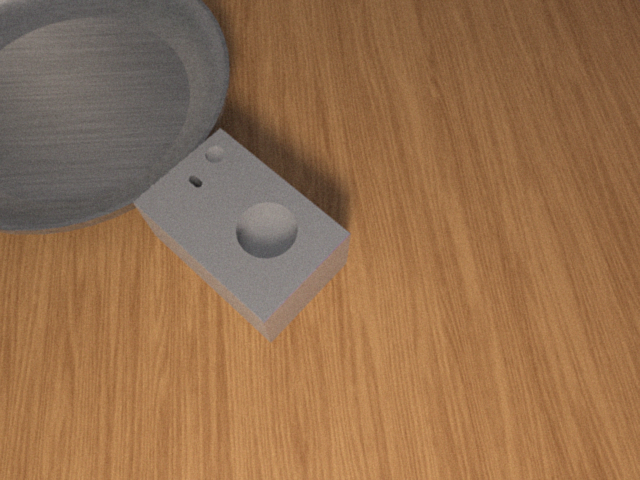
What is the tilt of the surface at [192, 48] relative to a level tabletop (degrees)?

24

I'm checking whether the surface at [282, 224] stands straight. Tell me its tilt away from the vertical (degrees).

89

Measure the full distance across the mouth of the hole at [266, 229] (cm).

3.7

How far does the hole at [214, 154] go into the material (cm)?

0.4

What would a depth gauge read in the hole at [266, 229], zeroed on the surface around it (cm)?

1.5

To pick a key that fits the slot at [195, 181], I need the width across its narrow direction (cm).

0.5

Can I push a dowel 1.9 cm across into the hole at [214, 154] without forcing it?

No

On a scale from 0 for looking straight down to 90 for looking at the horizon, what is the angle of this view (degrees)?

24

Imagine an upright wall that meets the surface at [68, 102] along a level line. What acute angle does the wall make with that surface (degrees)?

90

